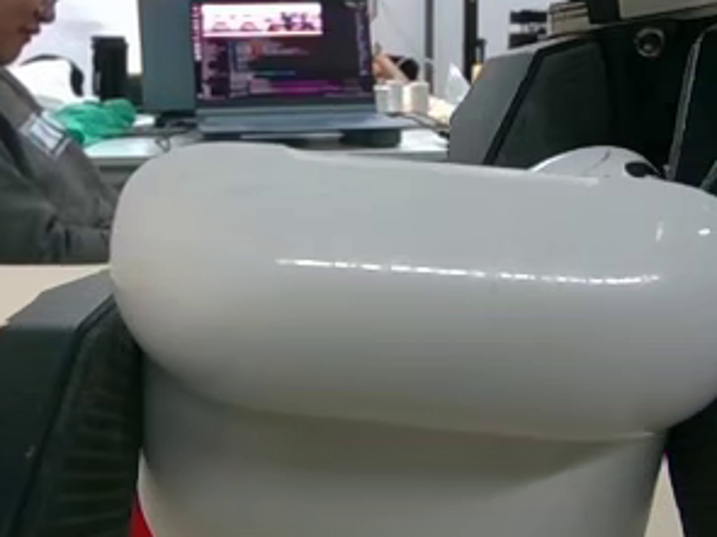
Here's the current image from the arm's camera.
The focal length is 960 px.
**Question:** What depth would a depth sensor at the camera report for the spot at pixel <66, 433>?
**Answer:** 6.8 centimetres

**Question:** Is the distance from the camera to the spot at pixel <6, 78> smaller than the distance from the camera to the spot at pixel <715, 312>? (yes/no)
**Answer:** No

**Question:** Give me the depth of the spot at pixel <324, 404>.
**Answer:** 7.8 centimetres

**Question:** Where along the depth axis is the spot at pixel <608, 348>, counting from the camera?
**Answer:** 7.3 centimetres

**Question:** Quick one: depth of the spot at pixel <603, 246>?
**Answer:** 7.5 centimetres

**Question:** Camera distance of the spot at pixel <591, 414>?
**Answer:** 7.7 centimetres

